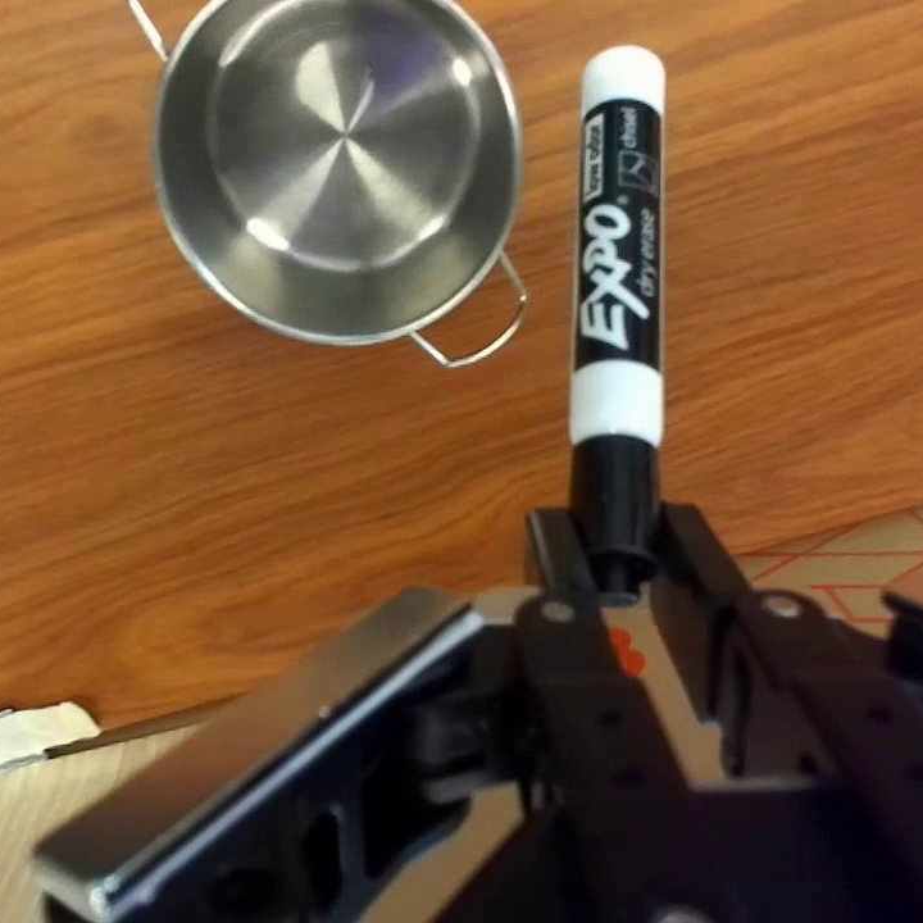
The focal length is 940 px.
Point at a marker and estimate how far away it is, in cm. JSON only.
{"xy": [624, 78], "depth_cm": 19.4}
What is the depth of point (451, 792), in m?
0.122
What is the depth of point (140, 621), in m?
0.388
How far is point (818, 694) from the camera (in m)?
0.100
